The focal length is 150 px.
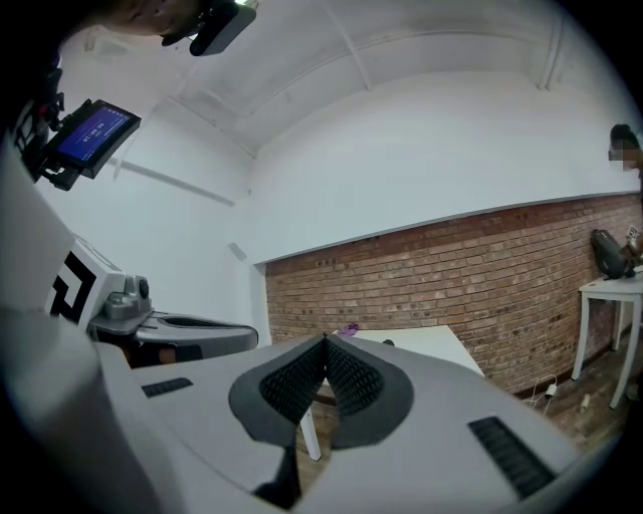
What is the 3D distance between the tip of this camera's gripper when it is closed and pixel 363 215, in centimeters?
102.6

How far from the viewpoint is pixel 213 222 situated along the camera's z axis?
4.473 ft

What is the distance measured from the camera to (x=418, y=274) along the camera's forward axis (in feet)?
3.058

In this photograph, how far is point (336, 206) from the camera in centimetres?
114.2

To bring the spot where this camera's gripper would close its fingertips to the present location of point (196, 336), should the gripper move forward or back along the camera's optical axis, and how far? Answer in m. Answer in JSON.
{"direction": "back", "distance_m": 0.022}

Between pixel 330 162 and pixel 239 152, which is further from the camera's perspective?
pixel 239 152

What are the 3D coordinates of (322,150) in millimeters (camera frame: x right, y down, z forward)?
(-29, -1055, 1287)

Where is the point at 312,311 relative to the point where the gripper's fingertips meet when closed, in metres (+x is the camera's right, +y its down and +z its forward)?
(-0.099, 0.413, 1.188)

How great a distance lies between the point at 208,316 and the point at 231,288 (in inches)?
14.63

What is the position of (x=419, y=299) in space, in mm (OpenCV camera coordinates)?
(633, 274, 907)

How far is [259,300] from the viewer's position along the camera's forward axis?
5.043 feet

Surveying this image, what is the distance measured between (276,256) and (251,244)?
45.3 cm

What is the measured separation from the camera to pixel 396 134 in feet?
3.120

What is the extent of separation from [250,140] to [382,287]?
249.7 centimetres

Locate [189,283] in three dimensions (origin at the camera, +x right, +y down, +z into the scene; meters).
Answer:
(-1.215, 0.222, 1.088)

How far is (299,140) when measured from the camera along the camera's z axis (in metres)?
1.468

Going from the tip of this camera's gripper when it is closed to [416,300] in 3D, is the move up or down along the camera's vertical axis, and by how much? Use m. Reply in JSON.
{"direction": "down", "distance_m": 0.229}

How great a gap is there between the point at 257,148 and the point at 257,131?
0.287 m

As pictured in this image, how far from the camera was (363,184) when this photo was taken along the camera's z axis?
1.051 metres

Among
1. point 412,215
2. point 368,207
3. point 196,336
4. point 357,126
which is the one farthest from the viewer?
point 357,126

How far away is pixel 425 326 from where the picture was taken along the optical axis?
2.816ft

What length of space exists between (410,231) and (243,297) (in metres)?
1.654

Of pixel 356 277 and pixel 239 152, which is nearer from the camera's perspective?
pixel 356 277

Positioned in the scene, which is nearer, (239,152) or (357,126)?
(357,126)

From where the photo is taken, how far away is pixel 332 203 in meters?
1.161

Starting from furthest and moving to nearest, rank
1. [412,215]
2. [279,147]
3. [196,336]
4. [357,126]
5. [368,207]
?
[279,147], [357,126], [368,207], [412,215], [196,336]

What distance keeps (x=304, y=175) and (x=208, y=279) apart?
137.6 centimetres
